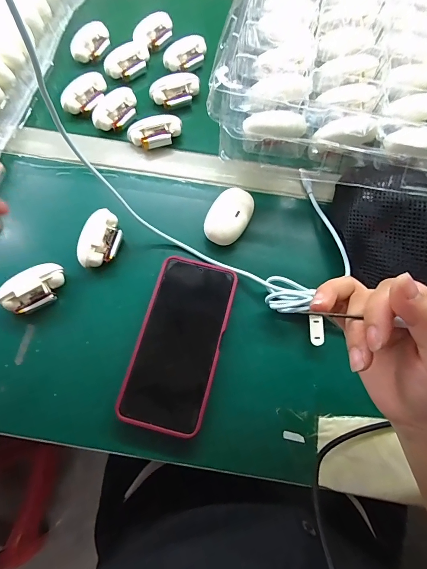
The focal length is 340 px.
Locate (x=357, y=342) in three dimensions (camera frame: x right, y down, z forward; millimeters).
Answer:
(90, 36, 209)

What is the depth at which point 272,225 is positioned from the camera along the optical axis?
0.395 m

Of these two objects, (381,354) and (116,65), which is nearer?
(381,354)

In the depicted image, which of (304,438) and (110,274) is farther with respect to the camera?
(110,274)

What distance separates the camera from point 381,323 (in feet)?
0.645

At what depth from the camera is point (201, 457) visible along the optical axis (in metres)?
0.308

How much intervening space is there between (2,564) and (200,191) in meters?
0.926

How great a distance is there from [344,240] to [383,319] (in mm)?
169

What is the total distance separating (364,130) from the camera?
1.028 feet

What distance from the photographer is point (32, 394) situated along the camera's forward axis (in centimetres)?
32.5

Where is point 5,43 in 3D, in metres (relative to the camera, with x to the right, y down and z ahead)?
(-0.257, -0.298, 0.413)

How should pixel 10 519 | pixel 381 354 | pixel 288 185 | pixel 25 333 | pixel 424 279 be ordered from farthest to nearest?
1. pixel 10 519
2. pixel 288 185
3. pixel 25 333
4. pixel 424 279
5. pixel 381 354

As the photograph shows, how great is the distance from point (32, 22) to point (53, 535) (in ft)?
3.779

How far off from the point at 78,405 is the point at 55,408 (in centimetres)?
2.1

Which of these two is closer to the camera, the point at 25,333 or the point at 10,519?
the point at 25,333

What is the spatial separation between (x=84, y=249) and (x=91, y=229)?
0.022 meters

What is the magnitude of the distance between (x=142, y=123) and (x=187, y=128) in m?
0.060

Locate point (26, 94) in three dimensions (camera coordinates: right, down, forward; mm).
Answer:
(-235, -239, 421)

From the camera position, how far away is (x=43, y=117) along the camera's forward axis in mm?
436

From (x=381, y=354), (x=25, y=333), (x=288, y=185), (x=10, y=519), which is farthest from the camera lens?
(x=10, y=519)

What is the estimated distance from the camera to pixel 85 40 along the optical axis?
1.446 feet

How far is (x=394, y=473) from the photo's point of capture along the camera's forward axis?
0.305 m

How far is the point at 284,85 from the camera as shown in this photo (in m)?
0.361
